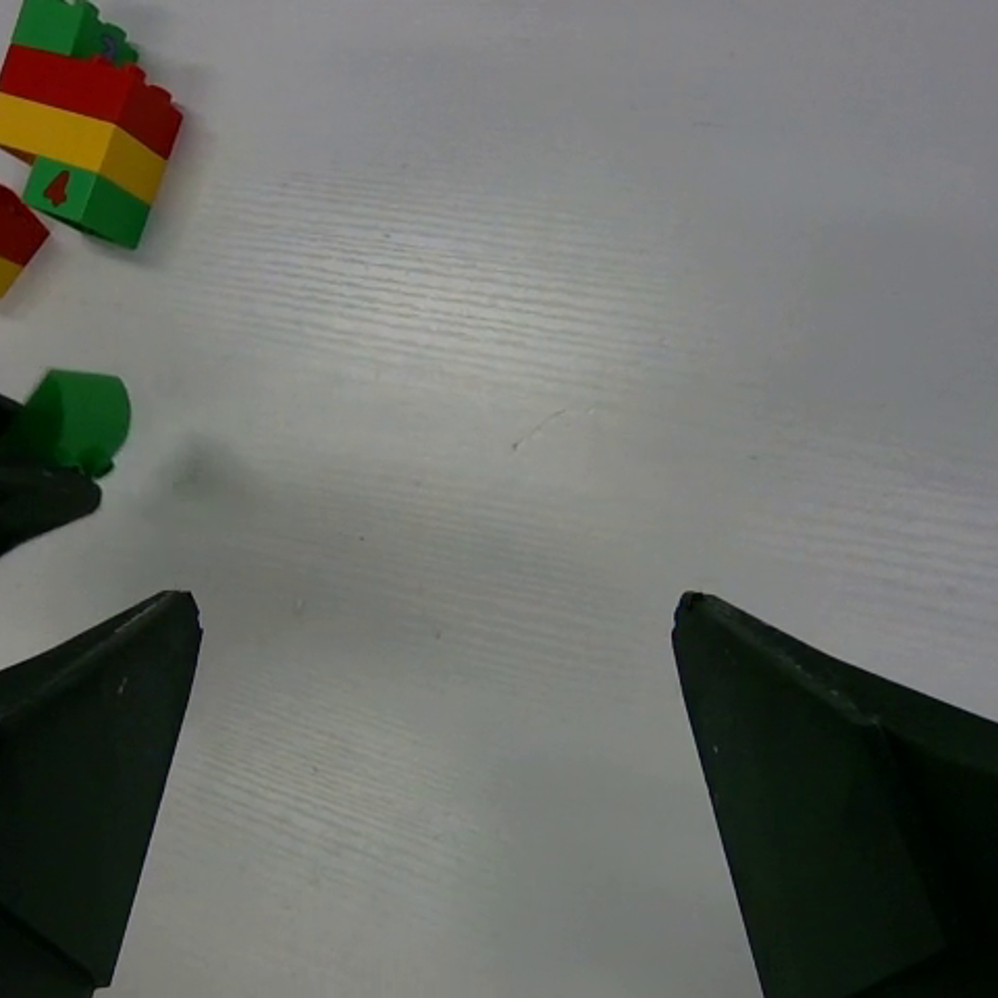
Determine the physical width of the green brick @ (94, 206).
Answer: 2.1 cm
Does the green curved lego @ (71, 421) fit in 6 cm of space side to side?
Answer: yep
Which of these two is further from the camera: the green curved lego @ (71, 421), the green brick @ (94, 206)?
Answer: the green brick
